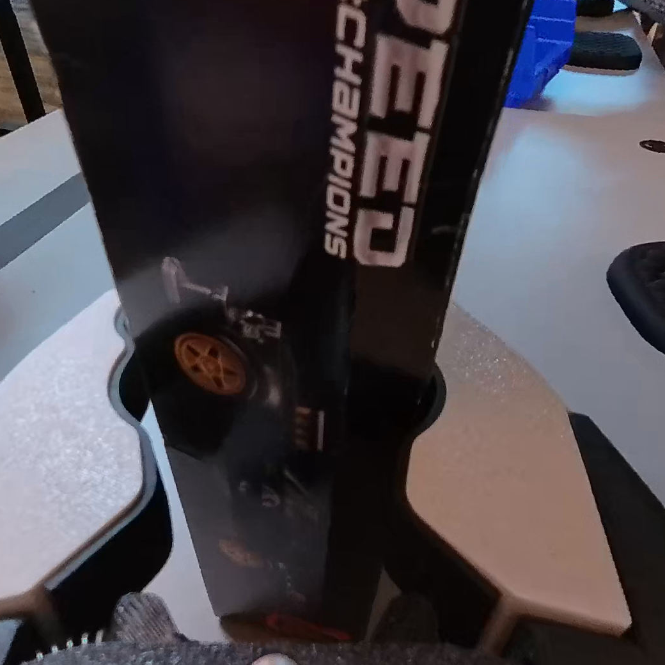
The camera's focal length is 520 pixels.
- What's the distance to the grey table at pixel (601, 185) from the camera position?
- I'd estimate 51.1 centimeters.
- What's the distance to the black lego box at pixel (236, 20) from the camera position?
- I'd estimate 5.4 centimeters.
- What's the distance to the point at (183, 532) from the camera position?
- I'd estimate 22.9 centimeters.
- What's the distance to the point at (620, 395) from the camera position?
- I'd estimate 31.0 centimeters.
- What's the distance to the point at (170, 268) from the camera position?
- I'd estimate 7.9 centimeters.
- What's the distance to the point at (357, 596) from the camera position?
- I'd estimate 14.1 centimeters.
